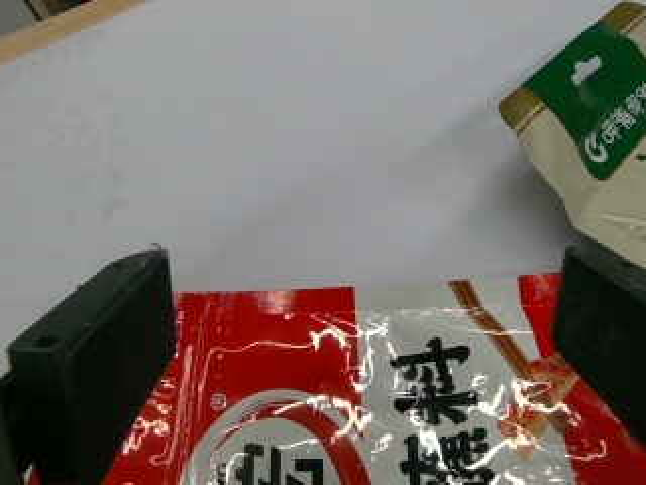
how about the red packet at pixel (372,395), is it farther than 20cm from the camera
Nope.
In this picture, how far from the camera is the point at (261,463)?
About 13.8cm.
Compute the norm of the vector from the point at (348,29) to the red packet at pixel (372,395).
About 22.4cm.
Camera distance of the point at (600,360)?
About 8.4cm.
Determine whether the point at (626,188) is located at a distance greater than 8cm from the camera.
Yep.
how far behind the point at (544,453), depth-wise, is the point at (190,304)?
About 4.1cm.
At what distance from the camera does the point at (148,41) appear?
About 29.5cm.
